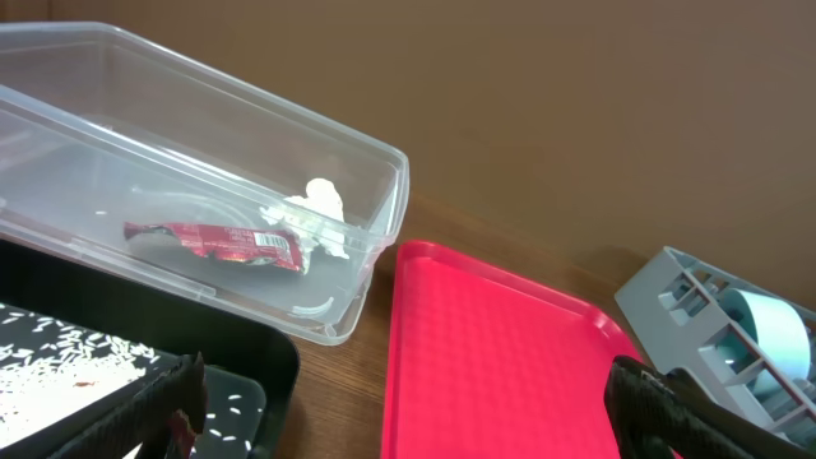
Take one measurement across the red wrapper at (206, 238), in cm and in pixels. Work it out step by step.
Physical span ≈ 12.1 cm
Endpoints: (125, 225), (300, 253)
Span in pixels = √((300 - 125)² + (253 - 225)²) = 177 px
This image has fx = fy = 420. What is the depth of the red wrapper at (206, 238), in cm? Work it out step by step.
Distance = focal length · physical span / span in pixels = 420 · 12.1 / 177 = 28.7 cm
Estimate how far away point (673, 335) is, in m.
0.490
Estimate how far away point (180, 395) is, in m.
0.085
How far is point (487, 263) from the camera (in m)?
0.496
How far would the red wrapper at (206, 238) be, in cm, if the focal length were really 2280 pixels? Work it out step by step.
Distance = focal length · physical span / span in pixels = 2280 · 12.1 / 177 = 155.9 cm
